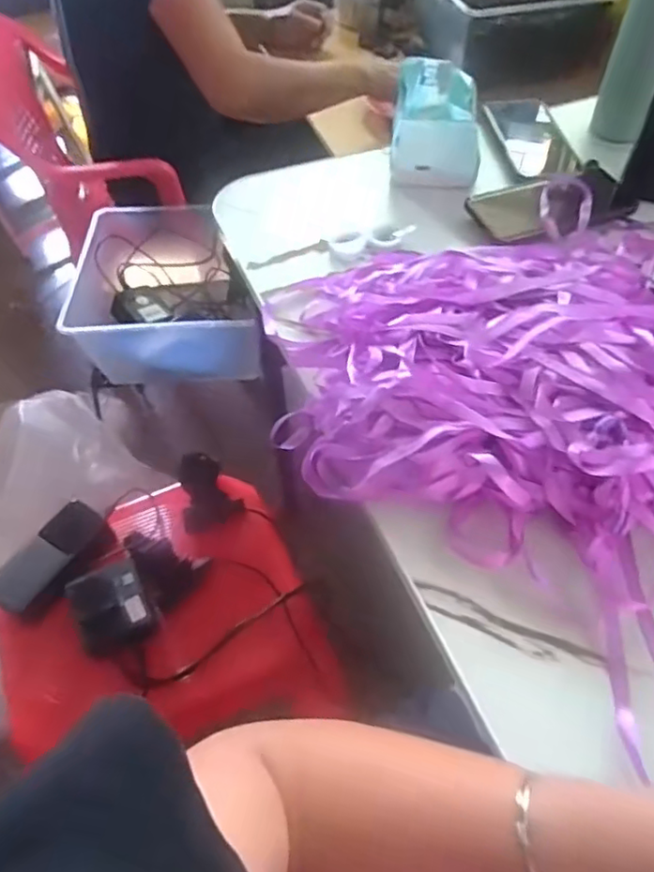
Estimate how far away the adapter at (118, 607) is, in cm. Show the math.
Edge pixels: (92, 570), (129, 648)
Real size: about 8.8 cm
Size in the image = sqrt((129 - 92)^2 + (648 - 570)^2) = 86 px
Focal length: about 600 px
Depth = focal length * real size / size in the image = 600 * 8.8 / 86 = 61.4 cm
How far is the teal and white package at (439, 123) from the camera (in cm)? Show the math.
Edge pixels: (434, 58), (434, 187)
Real size: about 14.4 cm
Size in the image = 187 - 58 = 129 px
Depth = focal length * real size / size in the image = 600 * 14.4 / 129 = 67.0 cm
